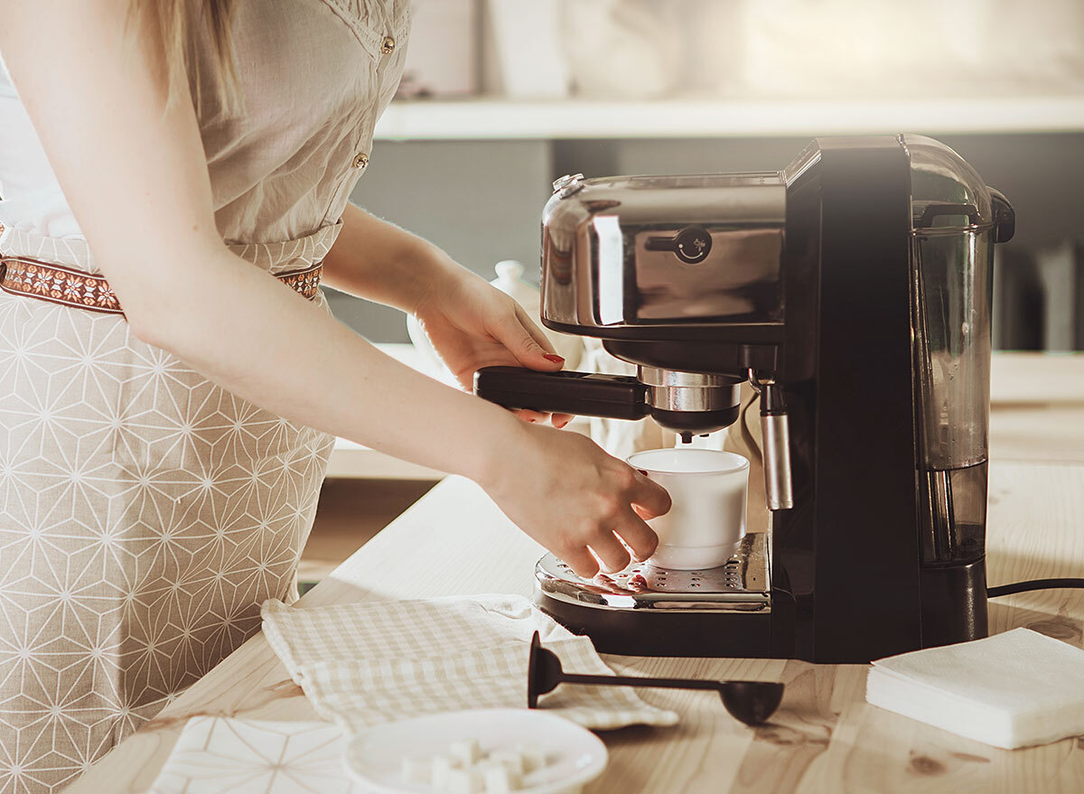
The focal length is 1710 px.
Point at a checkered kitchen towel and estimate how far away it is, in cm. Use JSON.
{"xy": [438, 660], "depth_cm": 104.5}
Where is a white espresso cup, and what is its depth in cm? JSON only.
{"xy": [697, 504], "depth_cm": 111.6}
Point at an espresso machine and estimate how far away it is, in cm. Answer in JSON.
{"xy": [822, 378], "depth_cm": 107.3}
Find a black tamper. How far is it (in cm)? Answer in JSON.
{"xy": [731, 692], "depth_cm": 98.2}
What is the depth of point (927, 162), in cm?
107.1
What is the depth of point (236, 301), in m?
0.982
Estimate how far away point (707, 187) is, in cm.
107.3
